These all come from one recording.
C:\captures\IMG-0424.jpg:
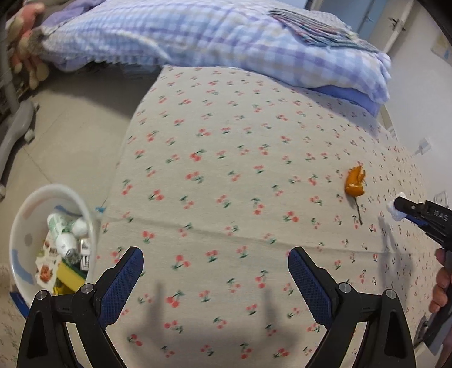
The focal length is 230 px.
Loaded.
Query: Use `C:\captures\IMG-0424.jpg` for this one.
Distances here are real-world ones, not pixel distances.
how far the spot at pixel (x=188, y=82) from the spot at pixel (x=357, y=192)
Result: 12.6 in
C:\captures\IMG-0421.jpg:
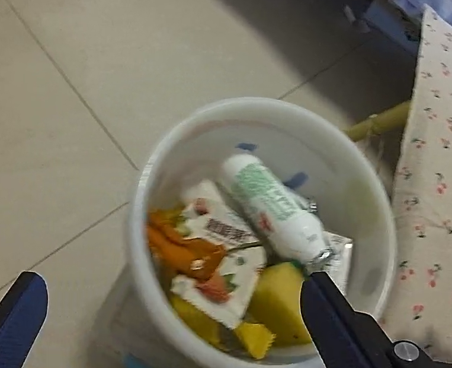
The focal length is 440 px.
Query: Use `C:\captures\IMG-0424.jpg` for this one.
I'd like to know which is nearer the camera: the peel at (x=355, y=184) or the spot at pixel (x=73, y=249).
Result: The spot at pixel (x=73, y=249)
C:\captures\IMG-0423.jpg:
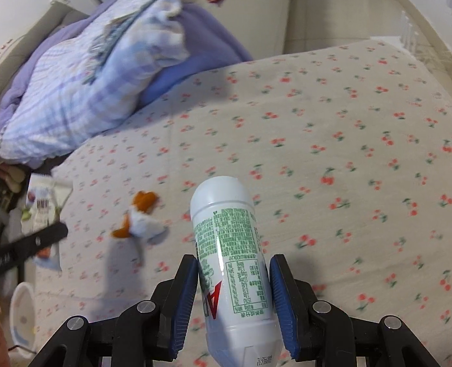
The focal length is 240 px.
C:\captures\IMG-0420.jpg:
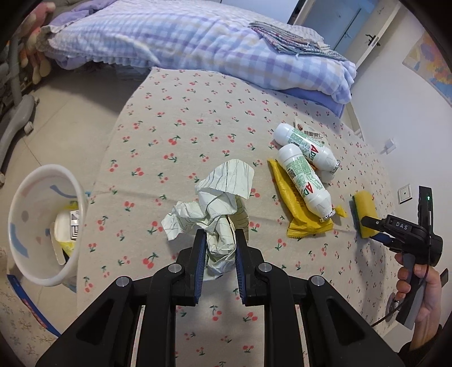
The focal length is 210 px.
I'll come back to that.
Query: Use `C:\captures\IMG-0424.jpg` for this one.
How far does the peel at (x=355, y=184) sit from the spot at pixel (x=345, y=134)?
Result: 4.7 in
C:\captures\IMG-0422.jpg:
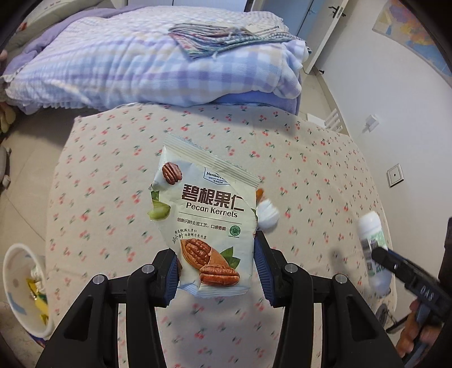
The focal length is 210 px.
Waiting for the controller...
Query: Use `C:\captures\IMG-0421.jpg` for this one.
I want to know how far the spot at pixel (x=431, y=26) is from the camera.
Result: 14.6 in
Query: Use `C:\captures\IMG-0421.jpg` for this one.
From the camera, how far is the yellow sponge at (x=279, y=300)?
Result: 9.0 in
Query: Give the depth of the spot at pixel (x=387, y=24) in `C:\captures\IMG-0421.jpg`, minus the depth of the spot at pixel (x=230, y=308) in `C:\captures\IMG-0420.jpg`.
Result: 25.9 in
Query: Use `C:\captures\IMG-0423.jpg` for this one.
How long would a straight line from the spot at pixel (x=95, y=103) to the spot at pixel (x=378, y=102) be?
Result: 16.7 in
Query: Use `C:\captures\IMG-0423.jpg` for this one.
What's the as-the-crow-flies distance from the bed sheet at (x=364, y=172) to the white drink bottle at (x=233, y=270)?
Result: 7.4 in
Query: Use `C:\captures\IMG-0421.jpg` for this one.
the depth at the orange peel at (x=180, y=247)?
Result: 9.7 in
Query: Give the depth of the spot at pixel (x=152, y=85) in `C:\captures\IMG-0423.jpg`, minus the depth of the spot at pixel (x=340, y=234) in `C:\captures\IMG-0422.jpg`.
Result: 4.0 in
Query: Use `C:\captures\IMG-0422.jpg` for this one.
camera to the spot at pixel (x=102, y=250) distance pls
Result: 7.0 in
